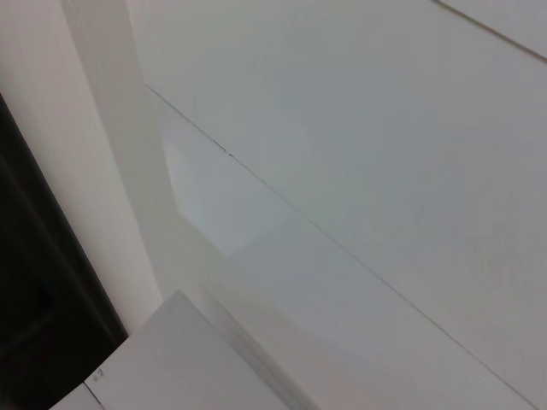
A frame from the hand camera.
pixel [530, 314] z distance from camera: 50 cm.
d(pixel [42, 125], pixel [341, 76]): 131 cm.
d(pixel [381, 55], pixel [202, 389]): 102 cm.
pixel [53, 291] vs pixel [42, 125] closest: Pixel [42, 125].
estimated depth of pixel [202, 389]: 125 cm.
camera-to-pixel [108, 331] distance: 260 cm.
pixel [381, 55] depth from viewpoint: 45 cm.
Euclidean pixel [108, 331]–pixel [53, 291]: 34 cm.
